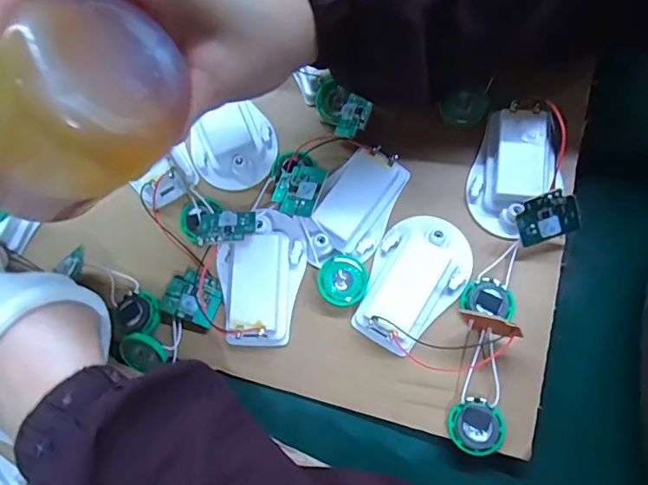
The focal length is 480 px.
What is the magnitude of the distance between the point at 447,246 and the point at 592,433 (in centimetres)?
12.2

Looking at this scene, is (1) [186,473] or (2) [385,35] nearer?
(1) [186,473]

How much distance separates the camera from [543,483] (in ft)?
0.846

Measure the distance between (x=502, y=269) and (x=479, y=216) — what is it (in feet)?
0.112

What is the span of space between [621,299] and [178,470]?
24.3 centimetres

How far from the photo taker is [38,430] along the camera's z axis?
7.50 inches

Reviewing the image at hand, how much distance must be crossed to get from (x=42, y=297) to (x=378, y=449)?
0.617ft

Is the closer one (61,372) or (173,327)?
(61,372)

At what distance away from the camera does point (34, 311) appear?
0.214m

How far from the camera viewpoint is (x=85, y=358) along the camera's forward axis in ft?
0.681

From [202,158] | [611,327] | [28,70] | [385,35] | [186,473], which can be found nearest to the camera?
[28,70]

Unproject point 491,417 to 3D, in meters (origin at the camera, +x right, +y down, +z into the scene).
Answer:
(0.087, 0.091, 0.251)

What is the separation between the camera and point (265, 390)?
10.87 inches

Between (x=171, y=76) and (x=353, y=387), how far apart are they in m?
0.187

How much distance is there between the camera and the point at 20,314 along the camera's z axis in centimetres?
21.0

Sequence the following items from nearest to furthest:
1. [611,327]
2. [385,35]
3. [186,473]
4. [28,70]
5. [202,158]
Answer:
[28,70] → [186,473] → [385,35] → [611,327] → [202,158]

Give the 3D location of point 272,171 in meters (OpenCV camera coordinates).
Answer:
(-0.032, -0.045, 0.303)

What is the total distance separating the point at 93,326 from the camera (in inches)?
9.06

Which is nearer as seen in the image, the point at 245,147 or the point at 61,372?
the point at 61,372

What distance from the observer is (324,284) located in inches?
10.97

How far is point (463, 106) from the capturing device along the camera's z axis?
0.296 meters

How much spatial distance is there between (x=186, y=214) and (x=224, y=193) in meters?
0.028

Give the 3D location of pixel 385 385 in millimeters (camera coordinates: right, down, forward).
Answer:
(35, 80, 271)
